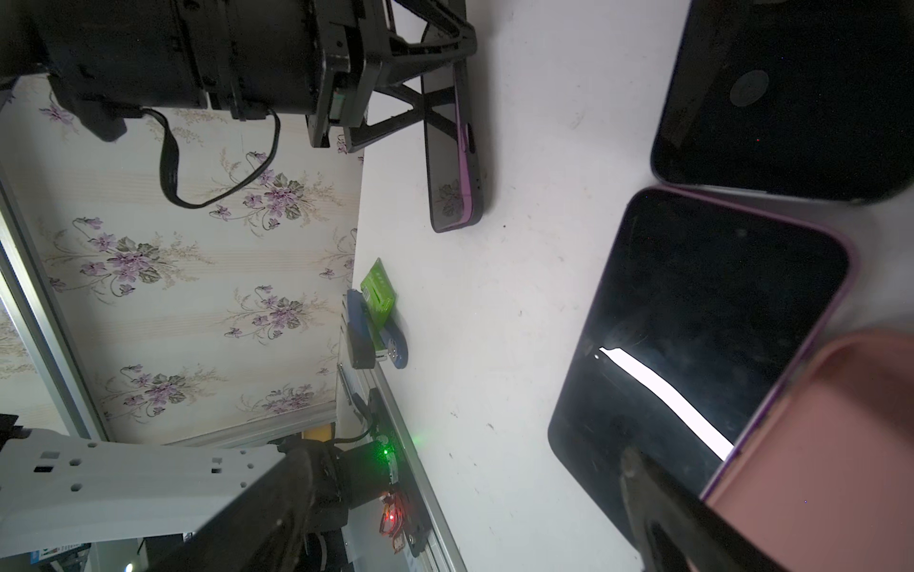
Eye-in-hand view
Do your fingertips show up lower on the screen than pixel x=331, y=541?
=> no
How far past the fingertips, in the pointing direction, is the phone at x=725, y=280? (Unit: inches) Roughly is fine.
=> 2 in
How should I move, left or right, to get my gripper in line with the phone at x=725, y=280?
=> right
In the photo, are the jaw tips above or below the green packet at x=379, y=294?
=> below
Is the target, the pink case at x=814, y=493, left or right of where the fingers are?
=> right
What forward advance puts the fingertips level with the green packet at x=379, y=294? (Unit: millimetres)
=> 298 mm
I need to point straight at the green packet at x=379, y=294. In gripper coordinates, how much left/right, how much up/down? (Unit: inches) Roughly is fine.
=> 4 in to the left; 4 in down
